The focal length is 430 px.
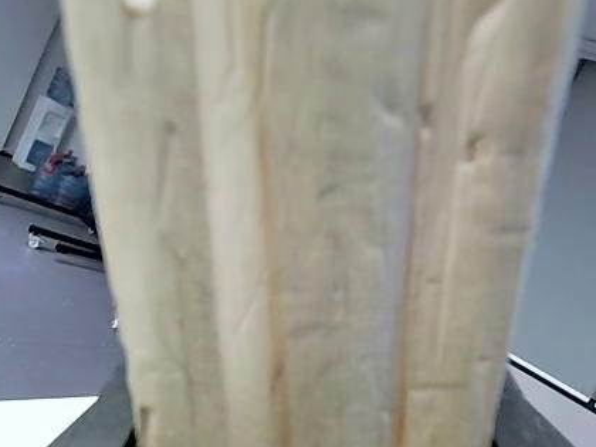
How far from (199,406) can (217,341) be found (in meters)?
0.010

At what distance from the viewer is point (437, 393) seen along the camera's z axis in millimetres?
53

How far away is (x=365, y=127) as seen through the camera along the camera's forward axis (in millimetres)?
48

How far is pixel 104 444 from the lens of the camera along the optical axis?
5.8 centimetres

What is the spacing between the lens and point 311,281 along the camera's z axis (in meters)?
0.051

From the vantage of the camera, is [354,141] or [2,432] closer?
[354,141]

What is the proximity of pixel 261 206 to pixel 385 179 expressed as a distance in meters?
0.014

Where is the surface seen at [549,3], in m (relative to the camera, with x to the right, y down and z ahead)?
(0.025, -0.021, 0.045)

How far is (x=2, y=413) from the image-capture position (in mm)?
450

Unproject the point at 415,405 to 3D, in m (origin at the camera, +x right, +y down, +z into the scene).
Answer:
(0.016, 0.024, 0.053)

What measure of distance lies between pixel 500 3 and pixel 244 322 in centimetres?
4.3

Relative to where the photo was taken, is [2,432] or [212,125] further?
[2,432]

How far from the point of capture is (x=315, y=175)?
49mm

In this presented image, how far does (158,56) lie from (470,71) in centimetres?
3.2

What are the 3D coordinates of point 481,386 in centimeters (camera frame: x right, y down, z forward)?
(2.4, 2.1, 5.2)

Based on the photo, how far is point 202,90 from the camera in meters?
0.048

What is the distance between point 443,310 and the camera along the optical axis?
2.01 inches

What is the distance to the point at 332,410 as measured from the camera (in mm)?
54
